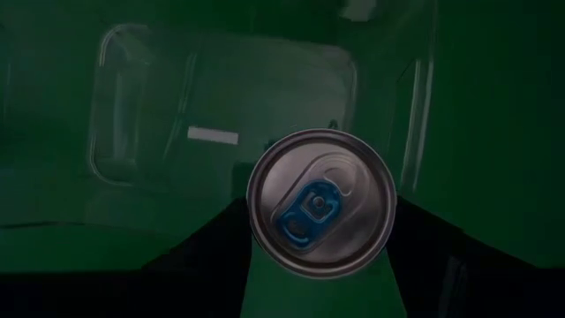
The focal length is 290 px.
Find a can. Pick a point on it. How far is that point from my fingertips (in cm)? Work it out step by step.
Where the fingertips would meet: pixel (311, 211), depth ~ 11.0 cm
Can: pixel (322, 193), depth ~ 8.8 cm
Ahead = object depth - fingertip depth = 8.8 - 11.0 = -2.2 cm
Right of the fingertips ~ 0.2 cm
Down from the fingertips ~ -0.9 cm
Total distance = sqrt(ahead**2 + right**2 + down**2) = sqrt((-2.2)**2 + 0.2**2 + (-0.9)**2) = 2.4 cm
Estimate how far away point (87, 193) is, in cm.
25.4
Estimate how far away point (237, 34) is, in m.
0.250
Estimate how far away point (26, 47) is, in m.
0.250
